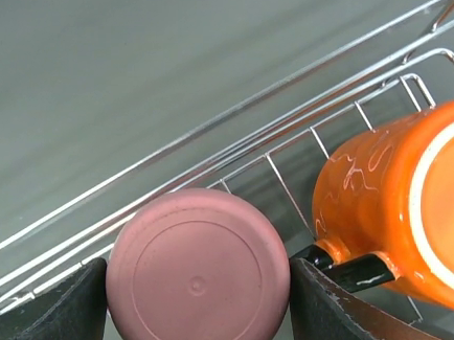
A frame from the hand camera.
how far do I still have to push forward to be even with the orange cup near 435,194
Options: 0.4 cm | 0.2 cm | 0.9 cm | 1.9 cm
1.9 cm
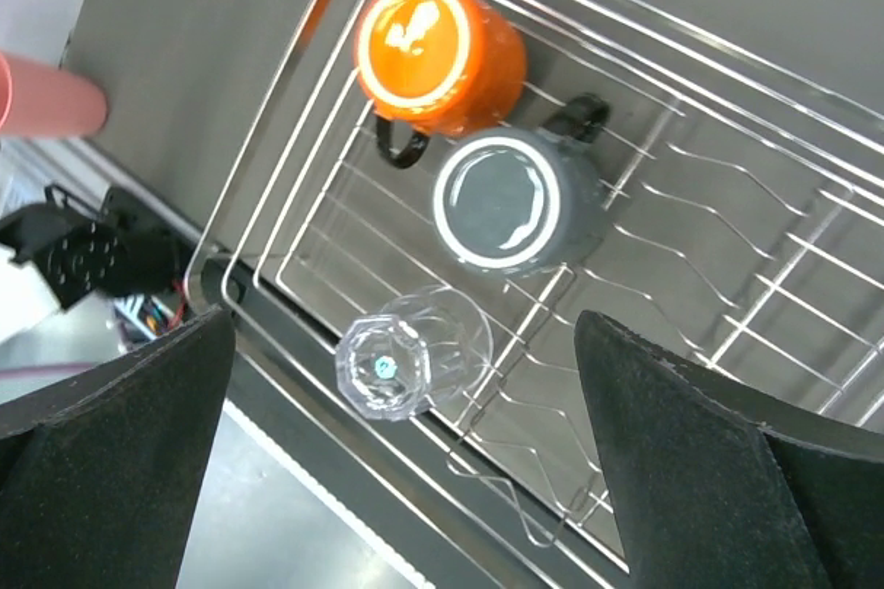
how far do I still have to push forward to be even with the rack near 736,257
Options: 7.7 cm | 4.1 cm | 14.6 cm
14.6 cm
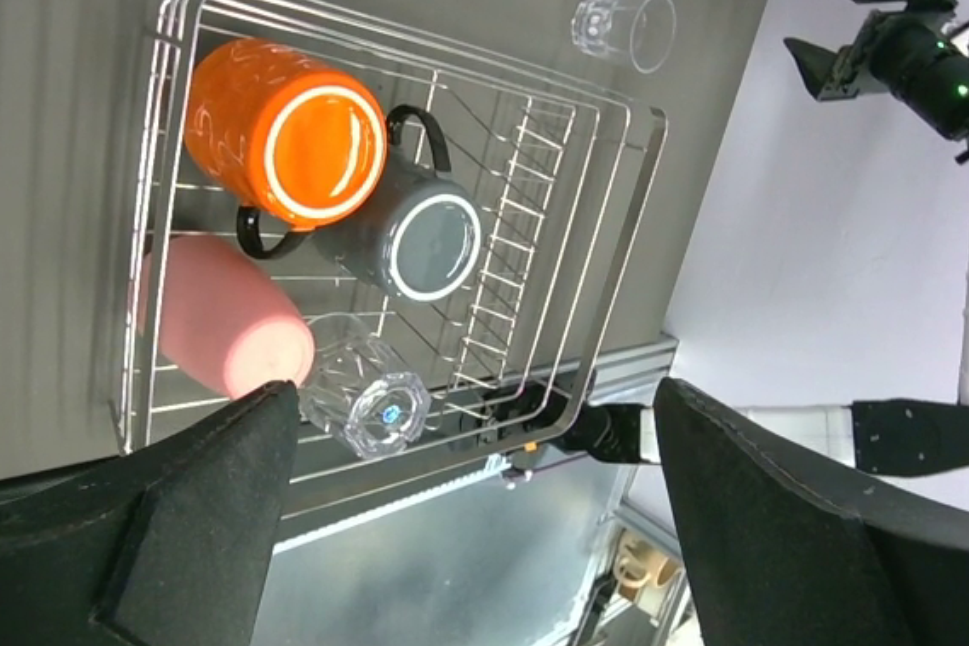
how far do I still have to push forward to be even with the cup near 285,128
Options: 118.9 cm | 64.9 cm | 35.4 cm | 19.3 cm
19.3 cm
